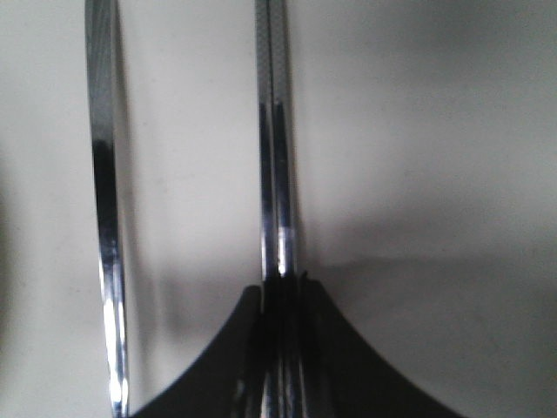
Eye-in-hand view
**For the log: distance between the fork handle at pixel 105,218 and the chopsticks at pixel 274,156?
a) 8.8 cm b) 5.6 cm**
b

**Estimate the distance that separates point 124,171 and point 547,206.
a) 8.0 cm b) 12.2 cm**
b

**How far is the chopsticks at pixel 274,156 from where the picture was taken?
a) 12.5 cm b) 8.0 cm**
a

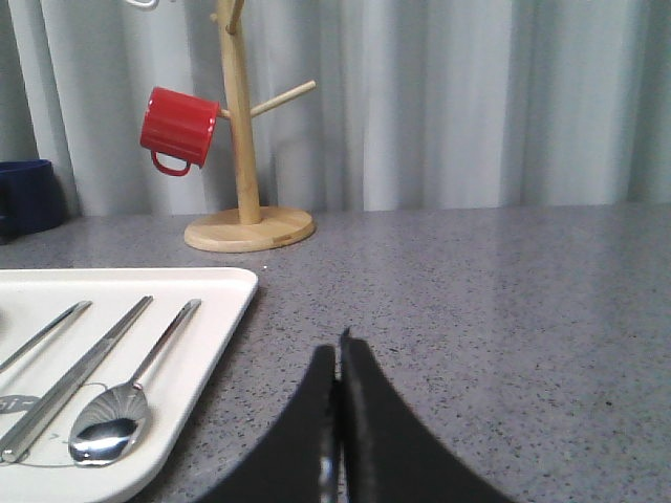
**For the log: distance between the spoon at pixel 126,403 and point 479,78?
a) 74.5 cm b) 53.1 cm**
b

**Estimate the distance that separates point 193,181 and the tray at pixel 215,314.
a) 33.0 cm b) 16.3 cm**
a

**How far is the spoon at pixel 126,403 from where the picture was taken?
a) 14.2 cm b) 108.0 cm c) 28.0 cm d) 54.9 cm**
c

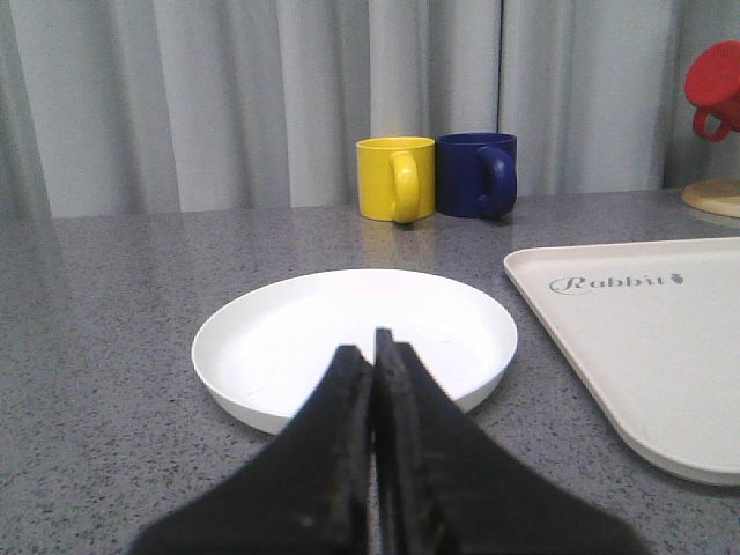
**For the log: distance between point 546,261 and the white plate at pixel 279,335?
a) 14.6 cm b) 23.0 cm c) 9.3 cm**
b

**Estimate the distance that separates point 280,175 and point 659,384.
a) 13.1 cm b) 52.7 cm c) 26.3 cm**
b

**How far is the white plate at pixel 279,335 from where the picture was taken?
a) 36.8 cm b) 18.7 cm**
a

